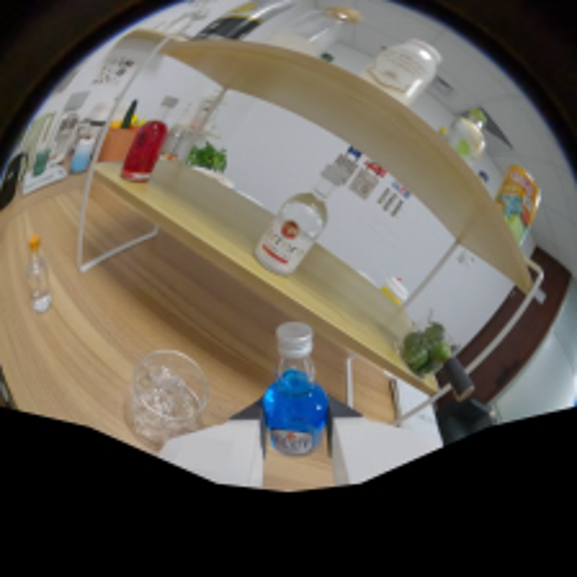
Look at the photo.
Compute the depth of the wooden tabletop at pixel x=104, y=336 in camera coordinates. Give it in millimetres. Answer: The depth is 193 mm.
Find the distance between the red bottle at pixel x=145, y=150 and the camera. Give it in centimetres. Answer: Close to 15.3 cm.
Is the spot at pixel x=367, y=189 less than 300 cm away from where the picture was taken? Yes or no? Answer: Yes
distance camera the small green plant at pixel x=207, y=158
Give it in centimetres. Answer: It's roughly 113.9 cm from the lens.
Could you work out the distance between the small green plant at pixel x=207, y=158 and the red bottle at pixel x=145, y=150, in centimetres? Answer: About 124.3 cm.
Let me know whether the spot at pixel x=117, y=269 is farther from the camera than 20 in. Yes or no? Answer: No
